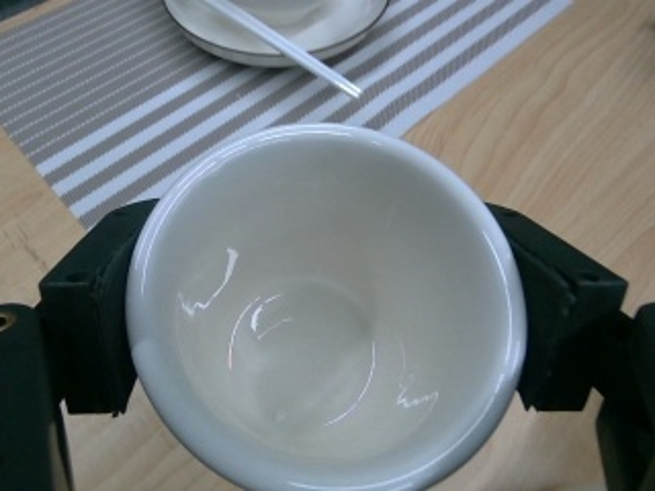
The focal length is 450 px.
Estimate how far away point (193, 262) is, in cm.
9.5
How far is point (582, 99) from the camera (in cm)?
33.5
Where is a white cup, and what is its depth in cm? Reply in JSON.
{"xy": [326, 316], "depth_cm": 11.2}
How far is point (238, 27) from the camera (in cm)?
34.4
